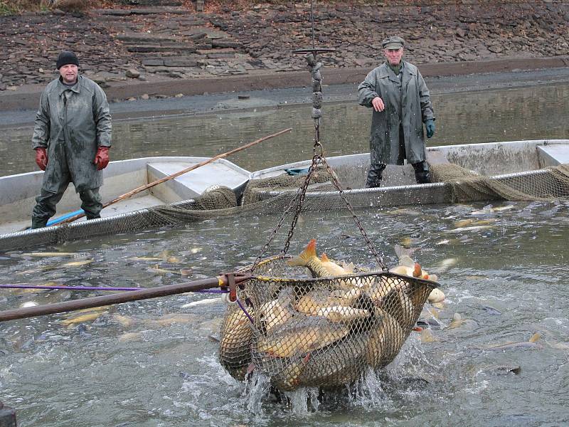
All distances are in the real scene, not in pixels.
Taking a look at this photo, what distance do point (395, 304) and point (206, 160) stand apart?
257 inches

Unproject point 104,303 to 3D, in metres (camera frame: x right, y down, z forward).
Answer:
(-0.95, 0.48, 4.31)

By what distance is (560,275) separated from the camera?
731 cm

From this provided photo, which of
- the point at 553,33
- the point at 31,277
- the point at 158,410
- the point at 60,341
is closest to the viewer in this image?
the point at 158,410

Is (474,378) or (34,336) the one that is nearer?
(474,378)

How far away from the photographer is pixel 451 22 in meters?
30.3

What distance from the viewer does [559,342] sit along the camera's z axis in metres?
5.89

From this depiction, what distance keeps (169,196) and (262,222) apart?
1844 mm

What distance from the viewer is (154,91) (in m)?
22.3

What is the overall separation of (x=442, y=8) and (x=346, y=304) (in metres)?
27.9

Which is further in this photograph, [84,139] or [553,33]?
[553,33]

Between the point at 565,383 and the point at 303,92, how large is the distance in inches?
735

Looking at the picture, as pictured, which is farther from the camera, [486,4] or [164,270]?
[486,4]

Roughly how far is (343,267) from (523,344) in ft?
4.74

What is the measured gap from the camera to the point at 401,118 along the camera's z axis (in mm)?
10000

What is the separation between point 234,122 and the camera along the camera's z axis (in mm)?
19219

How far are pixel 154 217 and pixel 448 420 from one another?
517 centimetres

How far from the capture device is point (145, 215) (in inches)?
365

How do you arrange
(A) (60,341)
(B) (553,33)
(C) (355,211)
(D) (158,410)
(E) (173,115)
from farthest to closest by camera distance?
1. (B) (553,33)
2. (E) (173,115)
3. (C) (355,211)
4. (A) (60,341)
5. (D) (158,410)

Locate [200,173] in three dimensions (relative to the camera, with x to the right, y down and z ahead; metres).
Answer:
(-1.15, -0.55, 11.09)

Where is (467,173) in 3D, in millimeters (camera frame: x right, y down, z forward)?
(2320, -509, 10289)

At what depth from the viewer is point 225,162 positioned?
1161 cm

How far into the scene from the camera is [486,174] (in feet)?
38.1
